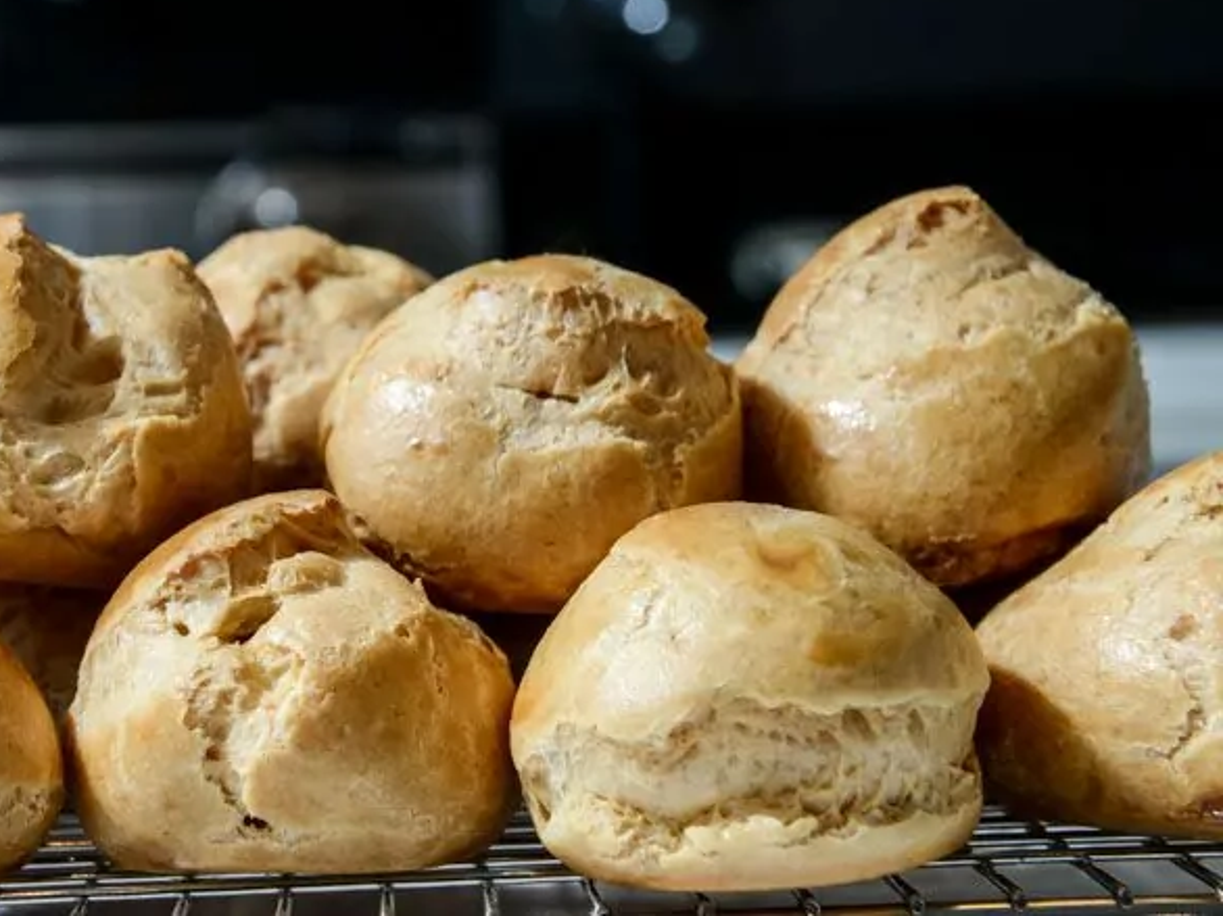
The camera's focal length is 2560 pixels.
Before the grasp: does the large pastry seen at (750, 708) fit within a 8 centimeters grip aperture? Return a boolean.

true

